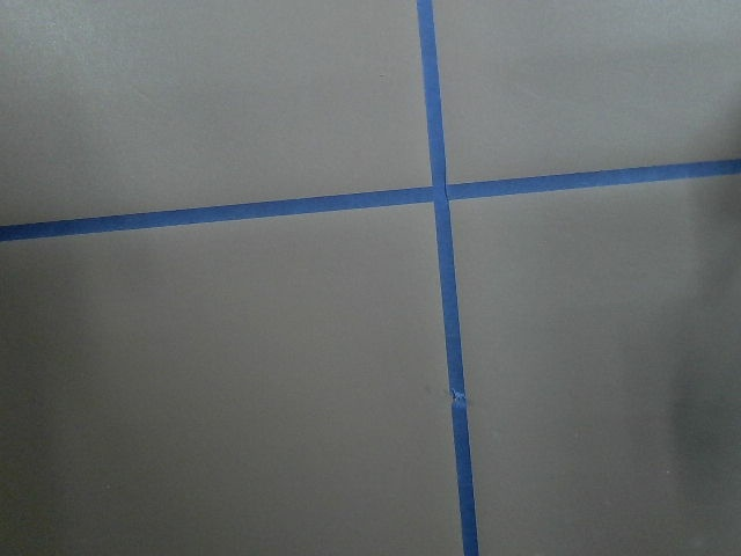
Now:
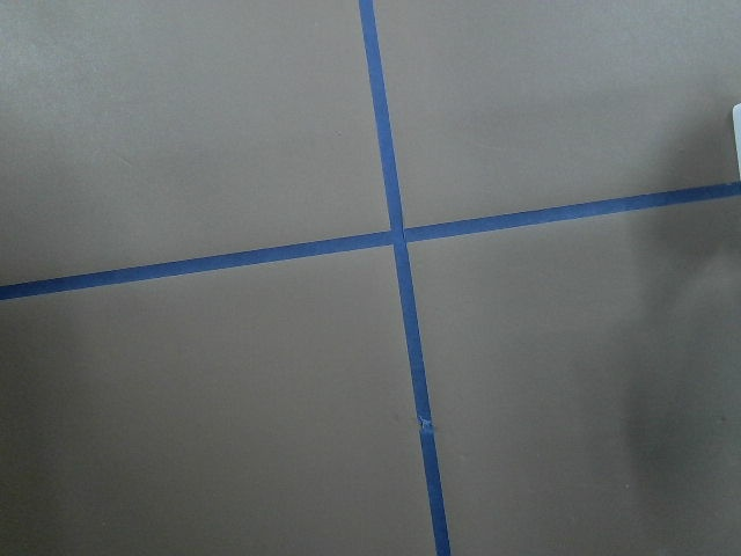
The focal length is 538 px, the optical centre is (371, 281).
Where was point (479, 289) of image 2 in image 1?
[525, 254]
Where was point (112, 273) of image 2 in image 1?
[124, 218]
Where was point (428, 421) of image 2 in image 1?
[462, 393]
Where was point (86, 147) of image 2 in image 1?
[98, 76]
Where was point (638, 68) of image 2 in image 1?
[713, 21]
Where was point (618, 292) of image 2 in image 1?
[675, 266]
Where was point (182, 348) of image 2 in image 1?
[198, 303]
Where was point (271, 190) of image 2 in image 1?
[303, 135]
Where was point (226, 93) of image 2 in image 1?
[257, 23]
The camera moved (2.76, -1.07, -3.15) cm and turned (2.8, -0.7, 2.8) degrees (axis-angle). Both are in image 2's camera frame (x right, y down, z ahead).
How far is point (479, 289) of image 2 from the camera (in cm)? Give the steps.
Match in image 1: (525, 254)
Lens distortion: small
Without the rotation = (525, 254) rotated by (-2.8, 0.7, -2.8) degrees = (531, 273)
Parallax in x = 531 - 479 = 52 px
Pixels from centre = 531 - 371 = 160 px
Depth = (focal length * move right - pixels from centre * move ahead) / parallax = (538 * 2.76 - 160 * (-3.15)) / 52 = (1484.88 - (-504)) / 52 = 1988.88 / 52 = 38.2 cm
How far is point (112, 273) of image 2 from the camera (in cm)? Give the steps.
Match in image 1: (124, 218)
Lens distortion: small
Without the rotation = (124, 218) rotated by (-2.8, 0.7, -2.8) degrees = (131, 257)
Parallax in x = 131 - 112 = 19 px
Pixels from centre = 131 - 371 = -240 px
Depth = (focal length * move right - pixels from centre * move ahead) / parallax = (538 * 2.76 - (-240) * (-3.15)) / 19 = (1484.88 - 756) / 19 = 728.88 / 19 = 38.4 cm
